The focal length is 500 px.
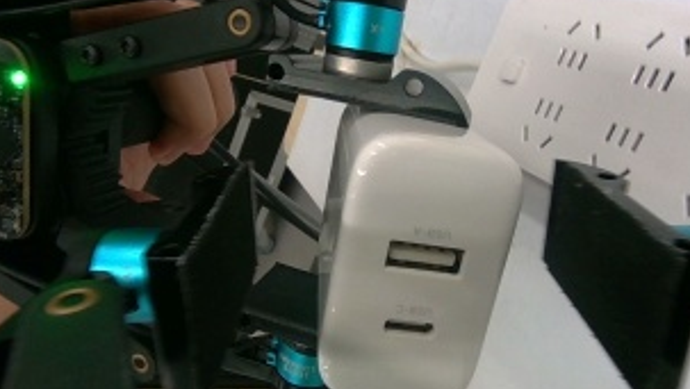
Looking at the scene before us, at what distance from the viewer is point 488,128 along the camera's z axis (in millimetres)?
265

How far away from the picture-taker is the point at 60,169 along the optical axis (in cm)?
10.6

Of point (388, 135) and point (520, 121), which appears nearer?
point (388, 135)

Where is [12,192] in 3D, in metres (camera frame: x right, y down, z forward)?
(-0.067, -0.001, 0.101)

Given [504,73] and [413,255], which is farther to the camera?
[504,73]

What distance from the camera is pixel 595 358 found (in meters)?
0.22

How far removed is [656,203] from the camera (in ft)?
0.59

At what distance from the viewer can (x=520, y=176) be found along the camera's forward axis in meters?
0.06

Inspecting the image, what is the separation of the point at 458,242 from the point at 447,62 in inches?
12.27

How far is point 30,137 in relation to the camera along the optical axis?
0.318ft

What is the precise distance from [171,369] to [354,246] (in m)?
0.04

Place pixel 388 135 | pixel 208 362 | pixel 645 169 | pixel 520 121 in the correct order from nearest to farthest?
pixel 388 135 → pixel 208 362 → pixel 645 169 → pixel 520 121

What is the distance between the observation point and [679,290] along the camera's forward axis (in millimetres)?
77

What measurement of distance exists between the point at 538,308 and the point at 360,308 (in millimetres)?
209

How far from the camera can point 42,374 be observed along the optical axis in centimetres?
6.2

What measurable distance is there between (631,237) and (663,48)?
0.14 m

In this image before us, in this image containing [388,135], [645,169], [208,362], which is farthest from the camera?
[645,169]

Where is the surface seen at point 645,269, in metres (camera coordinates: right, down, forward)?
(0.051, 0.013, 0.084)

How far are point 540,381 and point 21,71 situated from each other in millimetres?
243

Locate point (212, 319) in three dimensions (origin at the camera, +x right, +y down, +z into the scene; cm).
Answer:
(-2.3, 2.1, 8.7)

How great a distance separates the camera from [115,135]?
12.0 centimetres

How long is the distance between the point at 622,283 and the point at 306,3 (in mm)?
77

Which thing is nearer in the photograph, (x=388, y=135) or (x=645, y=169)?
(x=388, y=135)
